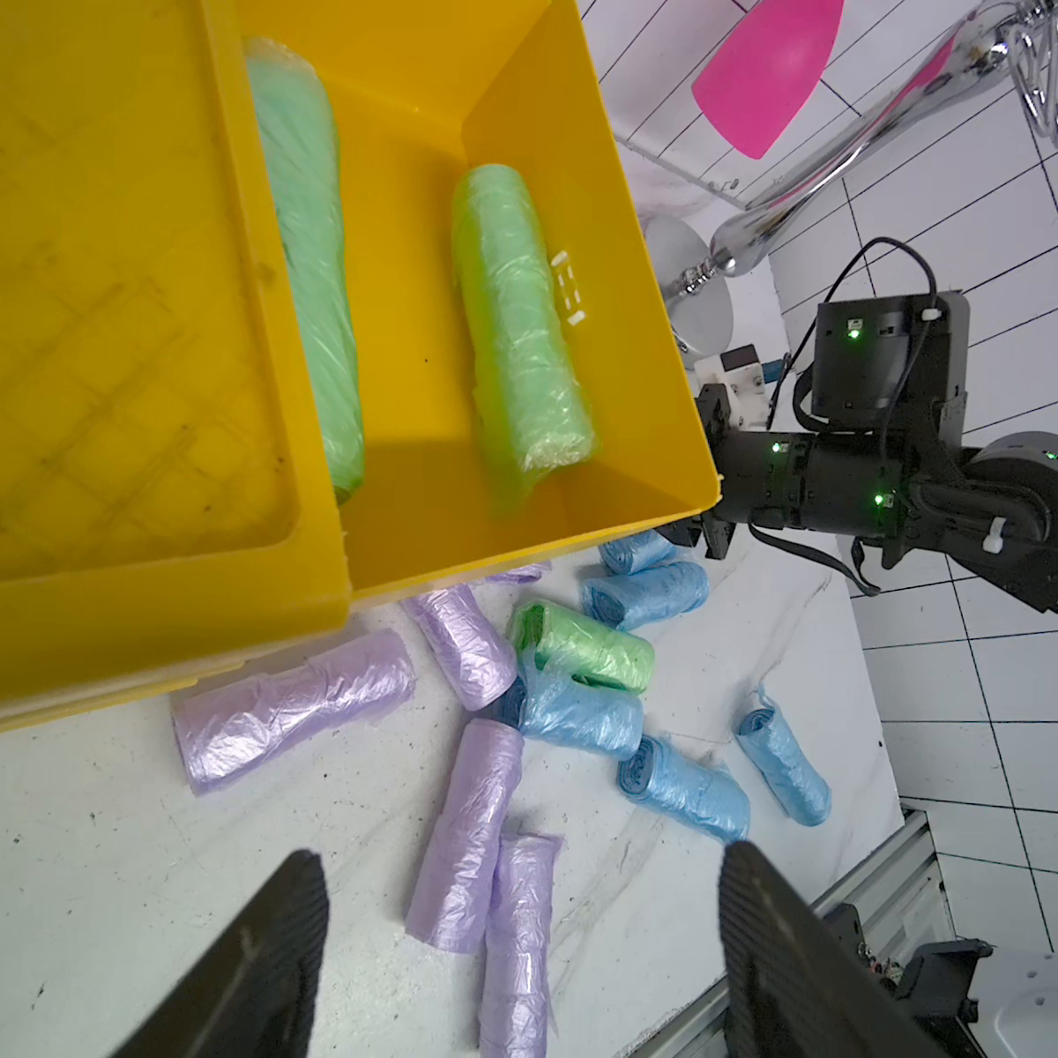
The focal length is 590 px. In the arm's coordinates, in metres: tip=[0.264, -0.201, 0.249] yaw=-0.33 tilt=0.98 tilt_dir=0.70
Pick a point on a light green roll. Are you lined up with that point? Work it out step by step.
Light green roll: at (599, 655)
Where the gripper would land, going straight down: (205, 789)
Error right in the image ≈ 0.231 m
Error up in the image ≈ 0.070 m
Image right, in the arm's axes = (cos(yaw), sin(yaw)) = (cos(-0.33), sin(-0.33)) = (0.946, -0.324)
Image up, in the arm's axes = (-sin(yaw), cos(yaw)) = (0.324, 0.946)
Move = error right × image right + error up × image up = 0.231 × (0.946, -0.324) + 0.070 × (0.324, 0.946) = (0.241, -0.009) m
Goal = tip + move = (0.264, -0.201) + (0.241, -0.009) = (0.505, -0.210) m
Length of the move = √(0.241² + (-0.009)²) = 0.241 m
Lined up (within 0.02 m)? 0.241 ≥ 0.02, so no
